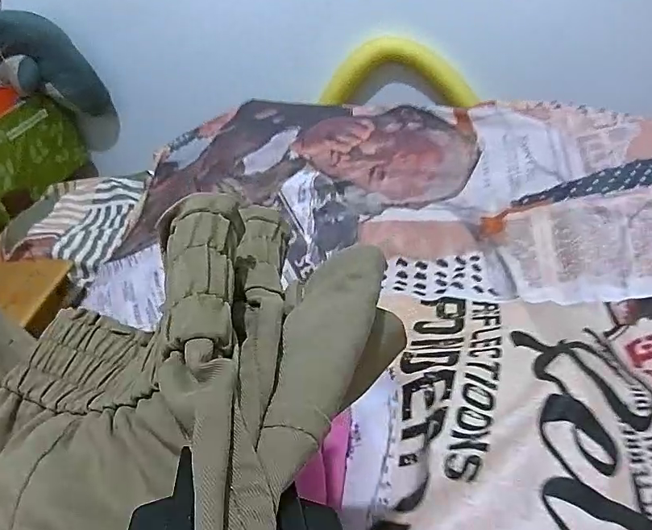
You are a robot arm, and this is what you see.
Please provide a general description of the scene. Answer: A khaki garment with gathered, elasticated sections is bunched up in the foreground. Behind it lies fabric printed with lettering, patterns and a picture of a face. A yellow curved object stands against a pale wall at the back.
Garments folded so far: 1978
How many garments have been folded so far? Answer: 1978 garments.
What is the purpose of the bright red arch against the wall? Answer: The arch against the wall is yellow, not red.
Distance from the printed blanket at (604, 373) to the spot at (176, 265)? Answer in centimetres. Answer: 27.4 centimetres
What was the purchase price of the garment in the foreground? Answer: The purchase price cannot be determined from the photo.
